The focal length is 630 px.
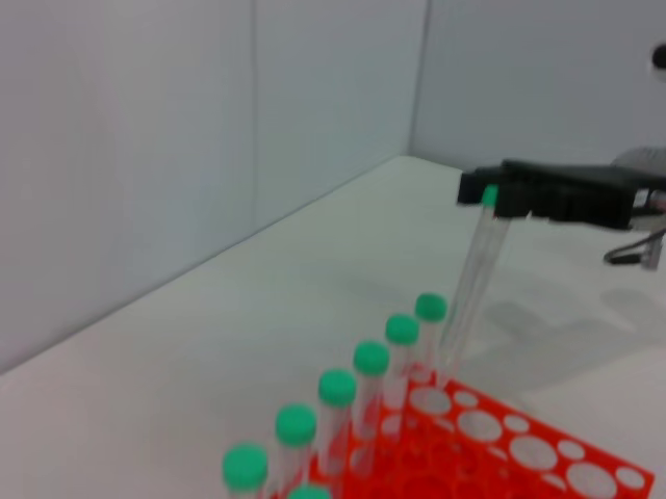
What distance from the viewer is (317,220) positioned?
0.78 metres

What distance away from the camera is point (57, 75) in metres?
0.46

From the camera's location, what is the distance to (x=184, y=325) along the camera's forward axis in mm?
579

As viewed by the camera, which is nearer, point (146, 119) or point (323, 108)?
point (146, 119)

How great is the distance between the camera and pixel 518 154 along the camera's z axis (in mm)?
923

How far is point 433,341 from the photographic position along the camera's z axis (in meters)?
0.44

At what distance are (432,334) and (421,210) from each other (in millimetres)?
418

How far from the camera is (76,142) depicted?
0.49 metres

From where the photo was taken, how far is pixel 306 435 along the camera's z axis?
31.8 centimetres

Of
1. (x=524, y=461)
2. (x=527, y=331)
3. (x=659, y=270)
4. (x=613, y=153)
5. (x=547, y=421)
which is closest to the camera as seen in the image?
(x=524, y=461)

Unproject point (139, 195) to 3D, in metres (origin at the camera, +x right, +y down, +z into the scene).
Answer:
(-0.166, -0.050, 0.568)

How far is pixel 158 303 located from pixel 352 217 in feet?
0.93

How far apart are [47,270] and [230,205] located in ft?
0.71

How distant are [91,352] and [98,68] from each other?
9.15 inches

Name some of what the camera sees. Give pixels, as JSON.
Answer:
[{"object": "tube", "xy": [472, 276]}]

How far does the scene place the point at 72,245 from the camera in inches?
20.76

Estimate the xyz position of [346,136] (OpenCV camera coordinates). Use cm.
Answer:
(2.6, -15.2, 83.2)
